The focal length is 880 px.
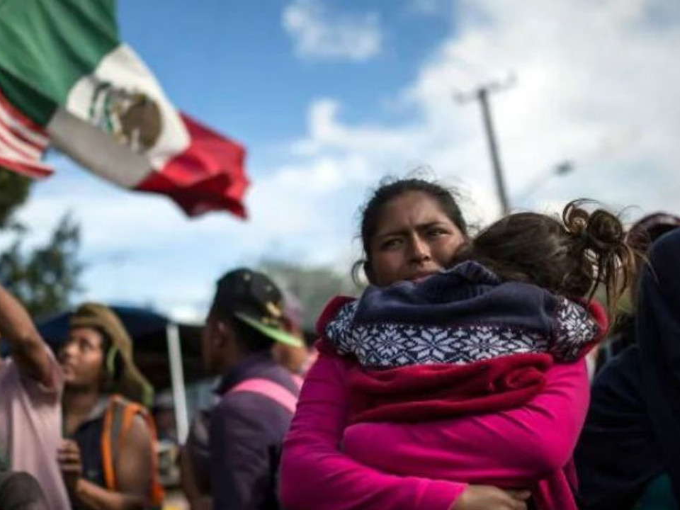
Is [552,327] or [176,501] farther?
[176,501]

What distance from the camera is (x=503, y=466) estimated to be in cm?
166

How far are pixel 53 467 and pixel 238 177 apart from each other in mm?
4112

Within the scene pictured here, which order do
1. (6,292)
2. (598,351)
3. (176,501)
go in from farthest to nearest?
1. (176,501)
2. (598,351)
3. (6,292)

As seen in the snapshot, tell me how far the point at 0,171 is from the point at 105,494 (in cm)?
886

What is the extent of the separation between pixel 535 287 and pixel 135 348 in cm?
1418

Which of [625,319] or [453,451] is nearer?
[453,451]

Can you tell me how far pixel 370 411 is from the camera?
1.74m

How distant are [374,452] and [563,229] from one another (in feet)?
2.11

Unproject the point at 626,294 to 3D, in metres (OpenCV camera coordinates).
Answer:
(0.82, 0.11, 2.55)

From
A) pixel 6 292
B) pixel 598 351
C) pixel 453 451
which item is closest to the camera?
pixel 453 451

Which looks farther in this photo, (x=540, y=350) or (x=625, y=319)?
(x=625, y=319)

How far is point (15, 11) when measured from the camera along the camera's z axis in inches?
184

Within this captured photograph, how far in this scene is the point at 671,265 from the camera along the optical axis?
2455 millimetres

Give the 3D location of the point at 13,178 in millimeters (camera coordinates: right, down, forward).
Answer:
(-4424, -1043, 11822)

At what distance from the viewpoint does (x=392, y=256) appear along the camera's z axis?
2072mm

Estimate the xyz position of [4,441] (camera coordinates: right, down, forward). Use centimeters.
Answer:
(-124, 69, 322)

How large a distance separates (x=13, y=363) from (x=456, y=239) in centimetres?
202

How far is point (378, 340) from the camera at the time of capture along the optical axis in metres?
1.76

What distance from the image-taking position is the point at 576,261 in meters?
1.89

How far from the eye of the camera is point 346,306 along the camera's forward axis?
196 cm

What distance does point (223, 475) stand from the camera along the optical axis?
283 centimetres

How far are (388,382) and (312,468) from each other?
240 mm
